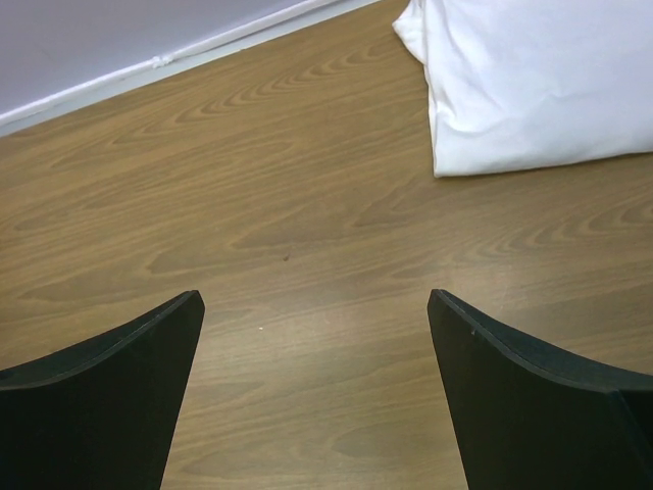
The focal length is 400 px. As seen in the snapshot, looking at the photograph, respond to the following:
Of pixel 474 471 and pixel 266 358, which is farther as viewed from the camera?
pixel 266 358

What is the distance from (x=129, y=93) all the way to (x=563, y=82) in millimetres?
493

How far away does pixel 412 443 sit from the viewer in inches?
13.79

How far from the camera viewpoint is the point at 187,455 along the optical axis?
0.401 metres

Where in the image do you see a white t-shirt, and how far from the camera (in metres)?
(531, 82), 0.355 metres

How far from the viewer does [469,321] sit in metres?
0.109

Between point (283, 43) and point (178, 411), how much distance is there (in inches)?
17.45

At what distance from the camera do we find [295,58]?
1.490ft

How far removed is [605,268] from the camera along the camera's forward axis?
33.7 cm

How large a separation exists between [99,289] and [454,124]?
42.9 cm

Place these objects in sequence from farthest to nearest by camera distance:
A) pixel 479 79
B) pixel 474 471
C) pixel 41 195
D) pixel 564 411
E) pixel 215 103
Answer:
pixel 41 195 → pixel 215 103 → pixel 479 79 → pixel 474 471 → pixel 564 411

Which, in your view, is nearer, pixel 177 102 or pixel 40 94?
pixel 177 102

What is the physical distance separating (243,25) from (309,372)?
1.349ft

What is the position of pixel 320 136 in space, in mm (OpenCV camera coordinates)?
(-9, -118, 428)

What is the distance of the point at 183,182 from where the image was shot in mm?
462

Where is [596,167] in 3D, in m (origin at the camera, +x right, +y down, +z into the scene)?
(0.238, -0.070, 0.353)

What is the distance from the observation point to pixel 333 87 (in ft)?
1.426

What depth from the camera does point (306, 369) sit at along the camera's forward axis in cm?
38.6
